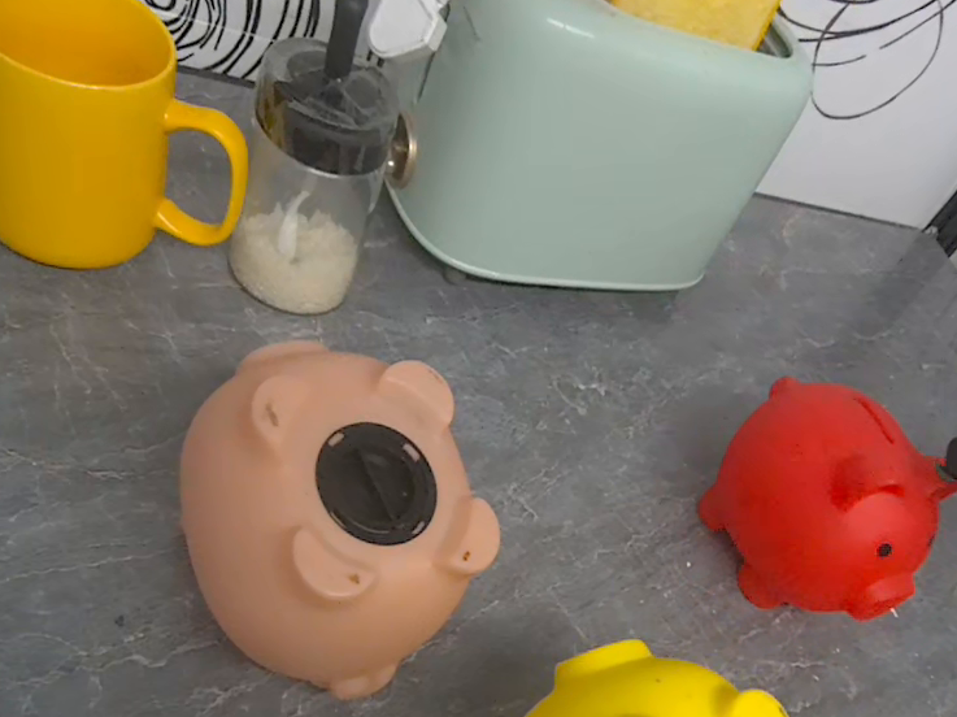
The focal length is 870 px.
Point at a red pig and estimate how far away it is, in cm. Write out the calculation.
Location: (827, 490)
Edge pixels: (777, 606), (878, 404)
Apparent size = √((878 − 777)² + (606 − 404)²) = 226 px
Real size ≈ 11.3 cm
Depth = focal length × real size ÷ apparent size = 870 × 11.3 ÷ 226 = 43.5 cm
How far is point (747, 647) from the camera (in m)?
0.462
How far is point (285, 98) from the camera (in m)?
0.383
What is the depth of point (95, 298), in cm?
41.4
